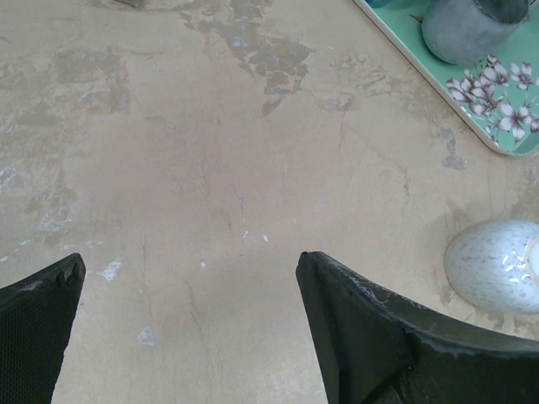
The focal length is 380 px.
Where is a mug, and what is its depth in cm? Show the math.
Position in the image: (508, 259)
Endpoints: (509, 220), (509, 311)
Size in the image = 311 - 220 = 91 px
Physical size: about 8.9 cm
Depth = focal length * physical size / size in the image = 380 * 8.9 / 91 = 37.2 cm
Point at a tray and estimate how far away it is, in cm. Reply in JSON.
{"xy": [514, 93], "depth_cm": 51.0}
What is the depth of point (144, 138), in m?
0.394
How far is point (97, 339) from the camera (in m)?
0.337
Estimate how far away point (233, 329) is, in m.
0.363
